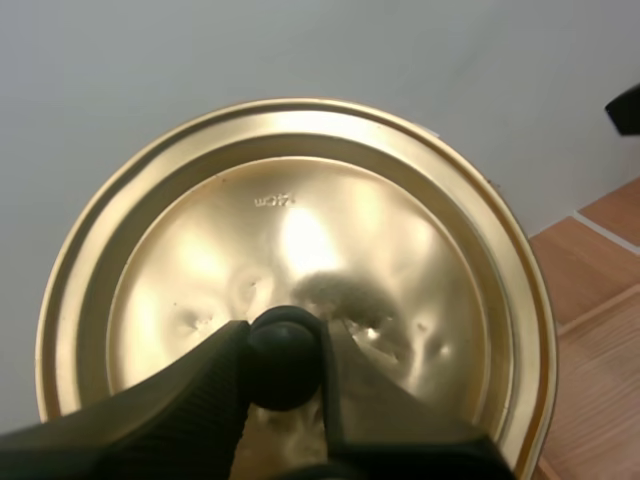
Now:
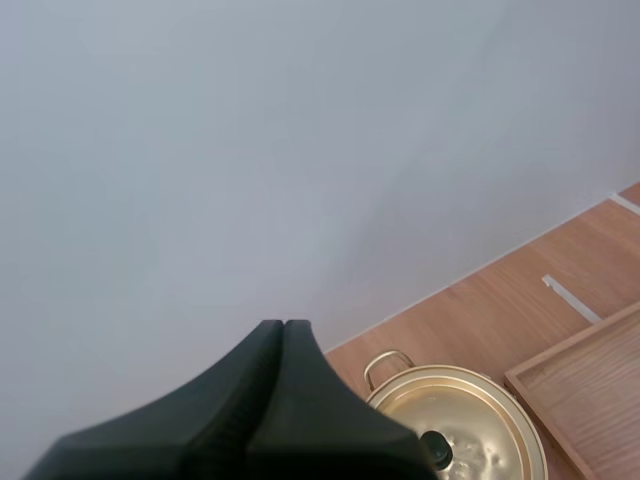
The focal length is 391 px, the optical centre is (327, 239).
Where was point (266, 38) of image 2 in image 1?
[255, 73]
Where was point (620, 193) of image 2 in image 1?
[579, 211]
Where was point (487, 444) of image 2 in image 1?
hidden
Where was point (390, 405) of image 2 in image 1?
hidden
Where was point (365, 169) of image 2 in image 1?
hidden
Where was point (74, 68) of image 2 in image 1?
[82, 99]
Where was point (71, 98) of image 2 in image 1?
[78, 125]
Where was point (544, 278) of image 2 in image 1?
hidden
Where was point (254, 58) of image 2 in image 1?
[244, 90]
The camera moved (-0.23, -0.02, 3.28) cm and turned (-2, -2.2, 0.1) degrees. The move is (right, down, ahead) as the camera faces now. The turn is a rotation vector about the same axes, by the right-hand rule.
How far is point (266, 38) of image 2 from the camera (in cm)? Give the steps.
Same point in image 1: (255, 73)
Lens distortion: small
Corrected for the turn = (255, 73) rotated by (2, 2.2, -0.1) degrees = (269, 58)
Disparity in y = 58 − 38 = 20 px
Pixels from centre = 58 − 239 = -181 px
Depth = (focal length × move down − pixels from centre × move ahead) / disparity = (391 × (-0.02) − (-181) × 3.28) / 20 = (-7.82 − (-593.68)) / 20 = 585.86 / 20 = 29.3 cm
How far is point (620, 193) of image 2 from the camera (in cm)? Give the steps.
Same point in image 1: (579, 211)
Lens distortion: small
Corrected for the turn = (579, 211) rotated by (2, 2.2, -0.1) degrees = (602, 196)
Disparity in x = 602 − 620 = -18 px
Pixels from centre = 602 − 327 = 275 px
Depth = (focal length × move right − pixels from centre × move ahead) / disparity = (391 × (-0.23) − 275 × 3.28) / (-18) = (-89.93 − 902) / (-18) = -991.93 / (-18) = 55.1 cm
